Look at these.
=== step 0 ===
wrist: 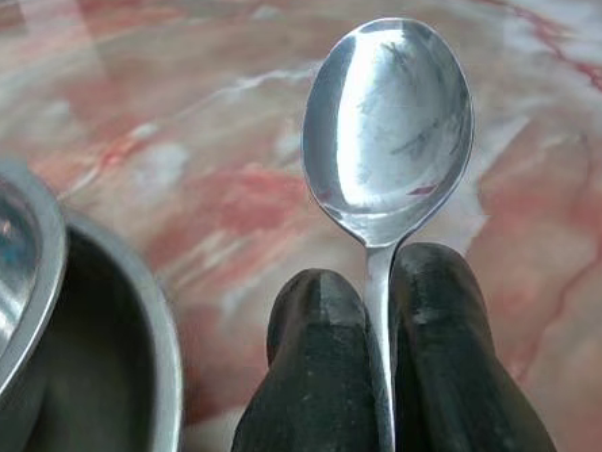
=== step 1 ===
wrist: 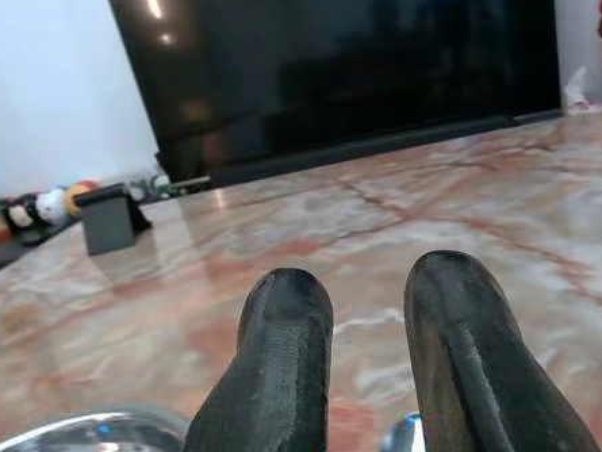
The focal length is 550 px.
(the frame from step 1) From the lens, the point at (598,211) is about 430 mm away.
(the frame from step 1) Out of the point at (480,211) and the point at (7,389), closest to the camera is the point at (7,389).
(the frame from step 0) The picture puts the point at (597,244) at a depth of 170 mm.
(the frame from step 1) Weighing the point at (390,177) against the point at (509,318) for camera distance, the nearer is the point at (509,318).
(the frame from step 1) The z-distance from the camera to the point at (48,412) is 356 mm.
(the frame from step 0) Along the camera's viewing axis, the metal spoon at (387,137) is 124 mm out.
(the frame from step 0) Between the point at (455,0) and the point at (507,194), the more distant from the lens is the point at (455,0).
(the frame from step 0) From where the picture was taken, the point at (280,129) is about 249 mm away.
